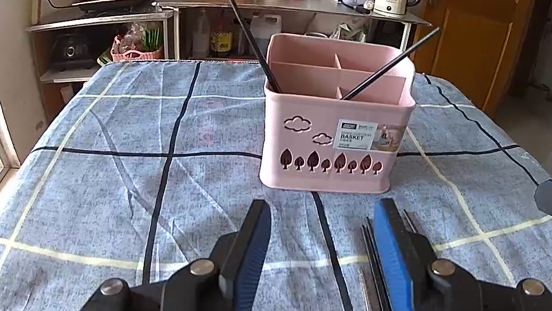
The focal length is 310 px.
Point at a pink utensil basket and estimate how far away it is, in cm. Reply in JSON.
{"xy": [323, 142], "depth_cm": 30.8}
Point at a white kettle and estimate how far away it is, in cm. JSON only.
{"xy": [394, 0], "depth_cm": 124.9}
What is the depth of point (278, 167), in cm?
32.1
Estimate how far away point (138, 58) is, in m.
1.098
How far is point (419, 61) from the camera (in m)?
1.550
